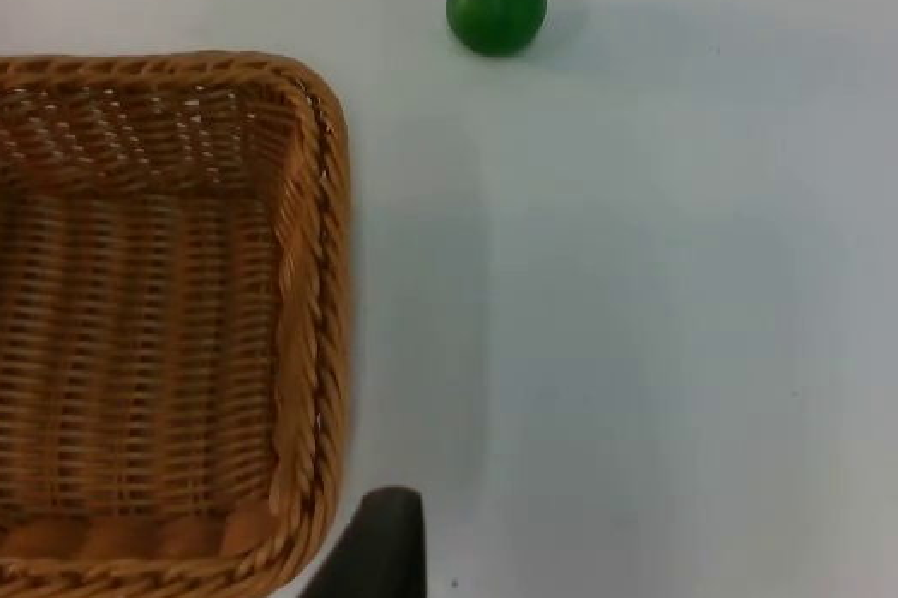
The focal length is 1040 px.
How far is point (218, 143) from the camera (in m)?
0.41
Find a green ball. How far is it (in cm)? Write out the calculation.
Pixel: (497, 2)
Edge pixels: (446, 3), (547, 3)
Apparent size = 547 - 446 = 101 px
Real size ≈ 4.2 cm
Distance = focal length * real size / apparent size = 1040 * 4.2 / 101 = 43.2 cm
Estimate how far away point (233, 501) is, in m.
0.37
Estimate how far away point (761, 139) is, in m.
0.45
